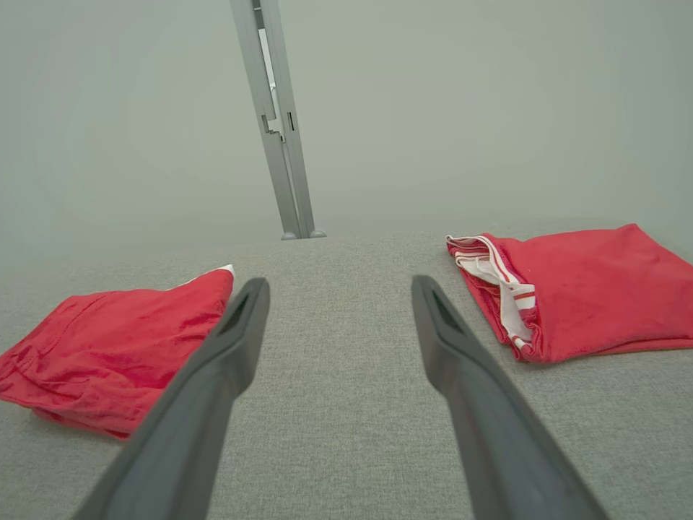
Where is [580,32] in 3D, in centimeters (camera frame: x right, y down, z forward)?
(40.3, -39.1, 61.1)

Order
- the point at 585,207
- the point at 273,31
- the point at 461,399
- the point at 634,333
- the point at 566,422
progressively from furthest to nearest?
the point at 585,207
the point at 273,31
the point at 634,333
the point at 566,422
the point at 461,399

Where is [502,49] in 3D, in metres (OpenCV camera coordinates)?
(0.276, -0.372, 0.630)

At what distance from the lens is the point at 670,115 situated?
0.670 m

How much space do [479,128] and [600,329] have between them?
52.7 centimetres

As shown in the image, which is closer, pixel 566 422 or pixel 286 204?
pixel 566 422

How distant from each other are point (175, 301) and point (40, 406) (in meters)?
0.122

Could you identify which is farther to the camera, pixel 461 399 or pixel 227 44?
pixel 227 44

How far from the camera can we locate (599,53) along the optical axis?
625 mm

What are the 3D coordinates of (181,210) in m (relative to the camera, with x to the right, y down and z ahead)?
(-0.391, -0.117, 0.825)

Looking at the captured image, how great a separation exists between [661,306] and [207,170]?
2.548 ft

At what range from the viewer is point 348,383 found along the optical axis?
0.914 ft

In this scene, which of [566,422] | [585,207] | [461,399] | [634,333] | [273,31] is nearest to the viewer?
[461,399]

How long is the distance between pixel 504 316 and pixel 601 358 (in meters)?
0.074

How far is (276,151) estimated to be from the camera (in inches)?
29.32

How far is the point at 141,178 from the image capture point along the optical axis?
786 millimetres

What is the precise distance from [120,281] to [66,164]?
53.3 centimetres

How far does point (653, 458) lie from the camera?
214 millimetres

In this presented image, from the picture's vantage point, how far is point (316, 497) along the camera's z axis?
0.214 meters

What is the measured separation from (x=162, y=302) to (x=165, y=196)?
582mm

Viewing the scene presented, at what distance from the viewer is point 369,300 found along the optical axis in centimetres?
36.3

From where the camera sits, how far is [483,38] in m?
0.622

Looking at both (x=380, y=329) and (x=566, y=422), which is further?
(x=380, y=329)
